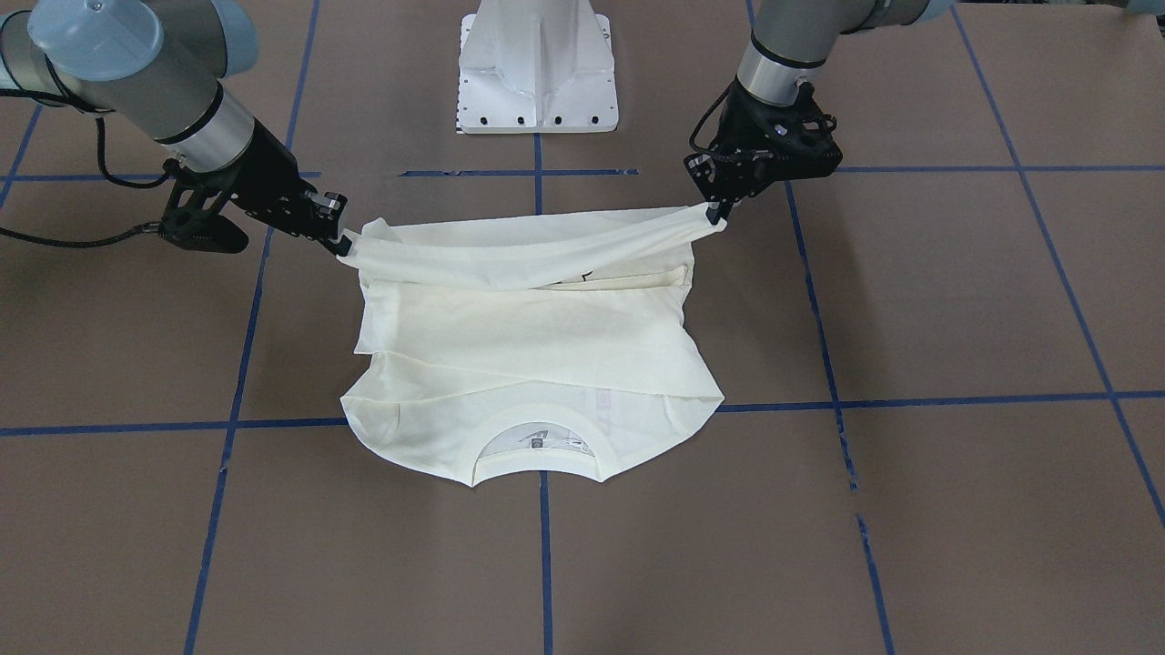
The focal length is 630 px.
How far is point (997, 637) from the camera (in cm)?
75.0
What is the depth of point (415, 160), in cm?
100.5
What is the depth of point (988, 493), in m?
0.81
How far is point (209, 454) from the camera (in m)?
0.79
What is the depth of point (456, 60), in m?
1.08
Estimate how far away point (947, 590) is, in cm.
76.3
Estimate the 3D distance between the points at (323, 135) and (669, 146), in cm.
55.9
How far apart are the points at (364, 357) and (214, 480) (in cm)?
23.2
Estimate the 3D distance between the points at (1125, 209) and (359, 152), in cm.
124.5
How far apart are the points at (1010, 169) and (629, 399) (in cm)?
78.1
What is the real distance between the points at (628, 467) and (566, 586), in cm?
16.3
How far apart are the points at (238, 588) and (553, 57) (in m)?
0.85
